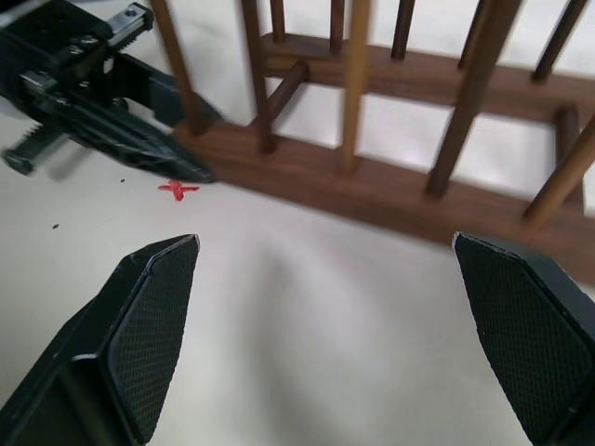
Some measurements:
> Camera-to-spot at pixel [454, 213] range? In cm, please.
The estimated depth of the spot at pixel [454, 213] from the camera is 14 centimetres.
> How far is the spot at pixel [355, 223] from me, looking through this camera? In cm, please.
Relative to the camera, the spot at pixel [355, 223] sits at a depth of 16 centimetres.
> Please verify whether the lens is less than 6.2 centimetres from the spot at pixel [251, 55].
no
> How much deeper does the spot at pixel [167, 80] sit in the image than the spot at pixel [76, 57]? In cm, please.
The spot at pixel [167, 80] sits deeper in the scene than the spot at pixel [76, 57], by 3 centimetres.
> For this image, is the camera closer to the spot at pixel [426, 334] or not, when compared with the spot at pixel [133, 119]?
yes
